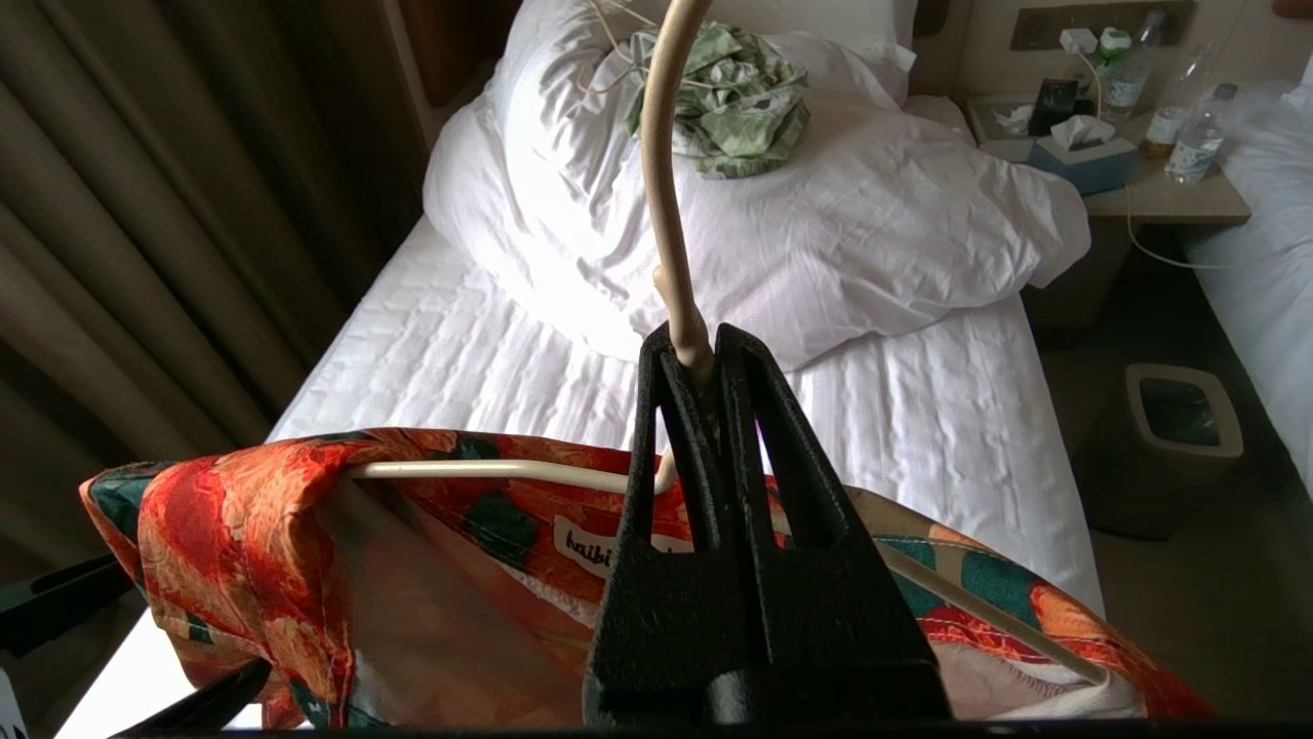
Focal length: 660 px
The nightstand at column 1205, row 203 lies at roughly 51 inches from the camera.
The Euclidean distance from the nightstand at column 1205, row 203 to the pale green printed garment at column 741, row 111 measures 42 inches.
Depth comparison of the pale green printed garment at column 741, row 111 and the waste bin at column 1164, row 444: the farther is the waste bin.
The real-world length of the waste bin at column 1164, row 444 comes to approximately 14 inches.
